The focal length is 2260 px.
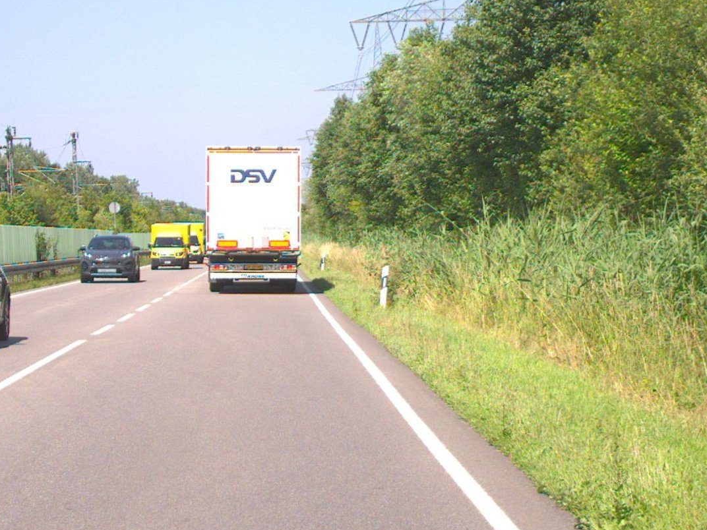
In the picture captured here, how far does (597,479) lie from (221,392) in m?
9.09

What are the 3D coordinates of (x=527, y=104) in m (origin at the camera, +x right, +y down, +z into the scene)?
(3.87, -3.55, 50.43)

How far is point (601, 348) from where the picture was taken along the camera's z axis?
2670 centimetres

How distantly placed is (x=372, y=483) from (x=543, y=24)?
35286 mm

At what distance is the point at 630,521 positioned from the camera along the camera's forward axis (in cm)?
1155

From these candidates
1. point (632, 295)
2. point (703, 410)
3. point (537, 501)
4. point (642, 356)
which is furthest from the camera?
point (632, 295)

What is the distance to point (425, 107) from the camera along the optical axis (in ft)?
242

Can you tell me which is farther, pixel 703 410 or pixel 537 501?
pixel 703 410

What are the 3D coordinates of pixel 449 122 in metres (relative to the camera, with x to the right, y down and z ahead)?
(2.94, -4.35, 69.68)

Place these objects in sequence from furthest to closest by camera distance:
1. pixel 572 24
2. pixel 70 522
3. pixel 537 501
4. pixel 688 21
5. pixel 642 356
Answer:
1. pixel 572 24
2. pixel 688 21
3. pixel 642 356
4. pixel 537 501
5. pixel 70 522

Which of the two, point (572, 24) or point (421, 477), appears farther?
point (572, 24)

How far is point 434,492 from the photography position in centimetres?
1376

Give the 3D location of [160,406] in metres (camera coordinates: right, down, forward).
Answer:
(-1.72, 1.25, 20.07)

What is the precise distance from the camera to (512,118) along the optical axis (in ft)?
162

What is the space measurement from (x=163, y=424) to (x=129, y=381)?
17.2 ft

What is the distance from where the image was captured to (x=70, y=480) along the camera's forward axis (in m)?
14.1

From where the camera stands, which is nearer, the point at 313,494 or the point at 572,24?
the point at 313,494

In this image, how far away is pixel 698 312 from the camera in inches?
1039

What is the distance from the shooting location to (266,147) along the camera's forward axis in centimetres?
6016

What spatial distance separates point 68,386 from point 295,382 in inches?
97.3

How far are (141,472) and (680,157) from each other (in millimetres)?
21648

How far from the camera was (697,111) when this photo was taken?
33.8m

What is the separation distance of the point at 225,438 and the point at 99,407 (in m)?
3.08
